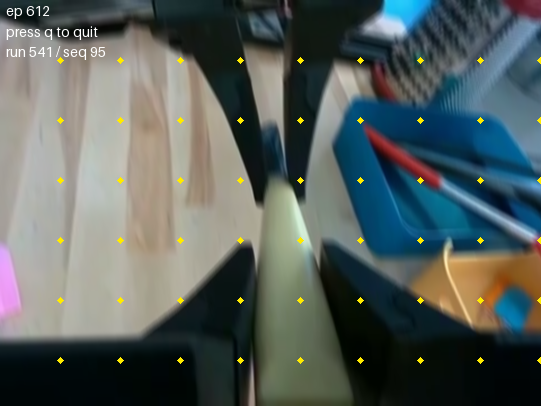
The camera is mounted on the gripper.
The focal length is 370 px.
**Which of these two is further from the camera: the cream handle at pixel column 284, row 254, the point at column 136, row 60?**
The point at column 136, row 60

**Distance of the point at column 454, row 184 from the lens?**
~51.9cm

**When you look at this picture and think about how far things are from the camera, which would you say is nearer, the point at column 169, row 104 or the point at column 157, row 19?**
The point at column 157, row 19

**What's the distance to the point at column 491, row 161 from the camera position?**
~43.1cm

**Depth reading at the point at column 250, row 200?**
~38.6cm

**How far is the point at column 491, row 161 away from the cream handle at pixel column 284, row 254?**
~42.2cm

